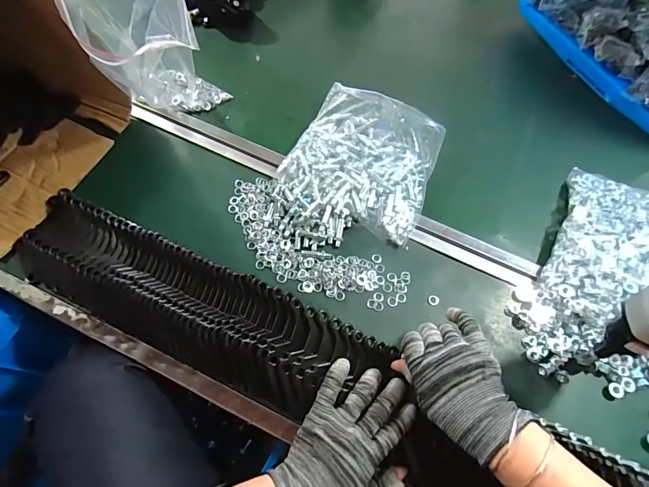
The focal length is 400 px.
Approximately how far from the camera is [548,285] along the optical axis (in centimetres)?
49.3

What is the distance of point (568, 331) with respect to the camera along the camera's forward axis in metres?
0.475

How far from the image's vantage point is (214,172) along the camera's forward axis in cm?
56.3

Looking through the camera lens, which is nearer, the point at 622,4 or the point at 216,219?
the point at 216,219

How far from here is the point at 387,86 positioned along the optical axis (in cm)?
67.4

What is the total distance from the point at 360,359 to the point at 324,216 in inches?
7.38

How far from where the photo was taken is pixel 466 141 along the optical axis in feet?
1.998

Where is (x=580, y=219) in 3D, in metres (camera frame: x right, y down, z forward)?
(0.343, -0.033, 0.532)

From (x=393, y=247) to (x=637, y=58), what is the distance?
1.742 ft

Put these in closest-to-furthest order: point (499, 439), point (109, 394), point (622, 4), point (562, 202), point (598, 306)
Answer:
point (499, 439), point (109, 394), point (598, 306), point (562, 202), point (622, 4)

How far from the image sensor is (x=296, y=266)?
20.01 inches

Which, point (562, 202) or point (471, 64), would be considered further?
point (471, 64)

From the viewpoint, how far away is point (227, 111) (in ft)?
2.035

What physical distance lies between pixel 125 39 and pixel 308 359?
0.462m

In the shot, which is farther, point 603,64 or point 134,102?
point 603,64

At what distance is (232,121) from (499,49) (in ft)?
1.609

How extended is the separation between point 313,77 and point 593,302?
0.523 metres

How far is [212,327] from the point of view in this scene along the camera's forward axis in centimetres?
42.9

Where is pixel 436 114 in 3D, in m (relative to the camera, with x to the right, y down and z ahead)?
(0.178, -0.205, 0.632)

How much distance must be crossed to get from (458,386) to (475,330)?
0.060 meters

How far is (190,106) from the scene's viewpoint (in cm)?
60.8

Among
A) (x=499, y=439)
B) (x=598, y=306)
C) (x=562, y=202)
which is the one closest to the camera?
(x=499, y=439)

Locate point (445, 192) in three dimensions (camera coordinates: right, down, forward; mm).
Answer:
(172, -73, 566)
